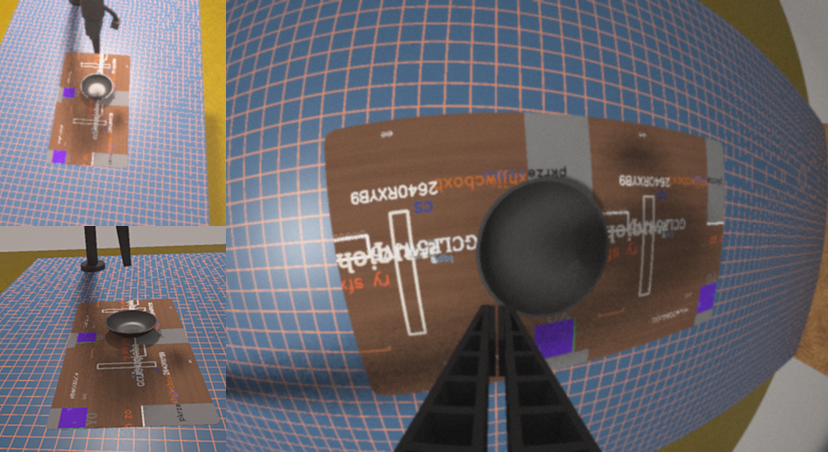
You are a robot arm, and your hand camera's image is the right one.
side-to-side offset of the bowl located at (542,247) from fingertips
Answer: 1.6 in right.
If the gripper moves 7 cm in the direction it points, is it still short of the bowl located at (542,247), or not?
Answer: Yes.
